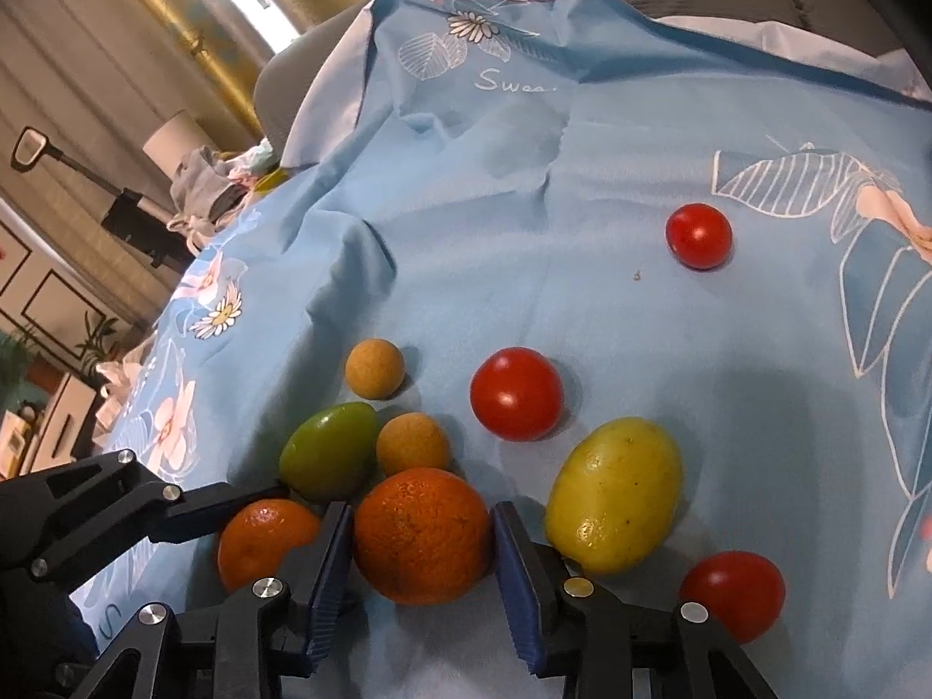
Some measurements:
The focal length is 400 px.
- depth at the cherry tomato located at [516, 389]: 121 mm
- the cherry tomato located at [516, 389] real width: 30 mm
